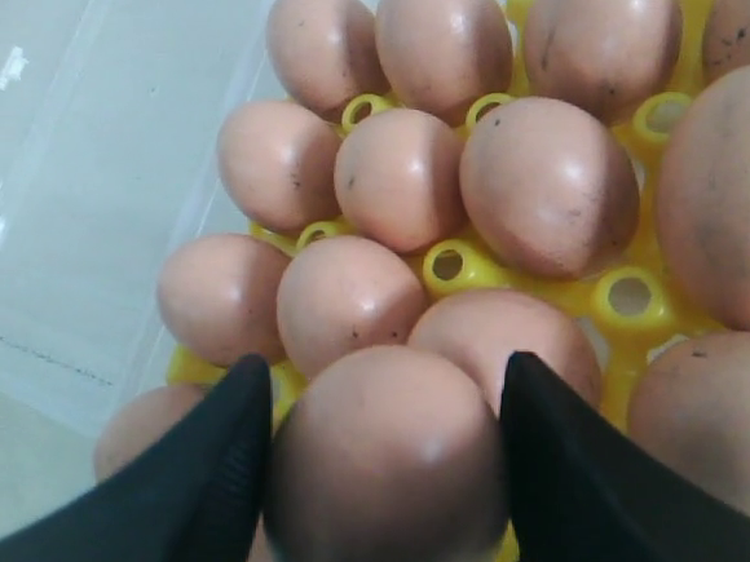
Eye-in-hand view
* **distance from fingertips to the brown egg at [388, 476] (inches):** 1
